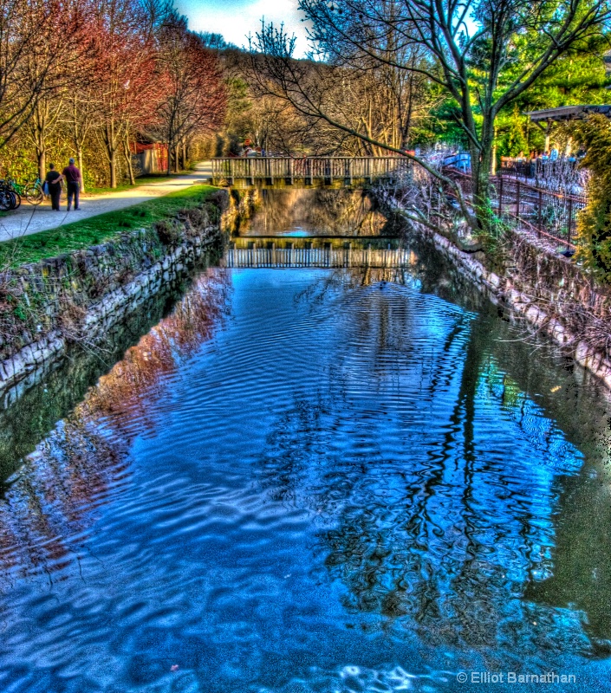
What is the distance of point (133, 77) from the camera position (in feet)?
94.0

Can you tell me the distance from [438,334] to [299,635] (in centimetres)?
799

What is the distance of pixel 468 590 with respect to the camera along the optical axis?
5270mm

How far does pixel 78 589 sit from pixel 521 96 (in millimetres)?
32157

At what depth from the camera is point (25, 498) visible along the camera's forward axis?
6.73m

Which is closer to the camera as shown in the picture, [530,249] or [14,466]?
[14,466]

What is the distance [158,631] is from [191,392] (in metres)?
4.64

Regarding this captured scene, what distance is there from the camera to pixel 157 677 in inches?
177

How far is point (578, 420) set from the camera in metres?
8.41

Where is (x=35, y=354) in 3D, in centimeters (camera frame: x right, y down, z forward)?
(-393, 12, 1016)

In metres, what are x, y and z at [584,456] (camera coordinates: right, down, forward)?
(2.98, 1.17, 7.47)

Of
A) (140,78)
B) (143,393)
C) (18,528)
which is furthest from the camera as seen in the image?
(140,78)

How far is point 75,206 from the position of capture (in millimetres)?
20125

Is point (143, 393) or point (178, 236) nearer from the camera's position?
point (143, 393)

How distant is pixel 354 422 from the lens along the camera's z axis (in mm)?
8383

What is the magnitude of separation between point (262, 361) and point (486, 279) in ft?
23.9

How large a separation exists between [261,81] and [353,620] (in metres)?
13.8

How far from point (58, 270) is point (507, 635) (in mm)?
9168

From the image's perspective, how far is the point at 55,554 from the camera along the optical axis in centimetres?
574

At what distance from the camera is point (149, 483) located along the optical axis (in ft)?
22.6

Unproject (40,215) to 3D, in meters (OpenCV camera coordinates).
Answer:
(-7.13, -3.53, 18.80)

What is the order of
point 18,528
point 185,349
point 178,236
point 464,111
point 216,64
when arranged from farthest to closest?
point 216,64 > point 178,236 > point 464,111 > point 185,349 > point 18,528

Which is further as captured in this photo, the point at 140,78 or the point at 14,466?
the point at 140,78
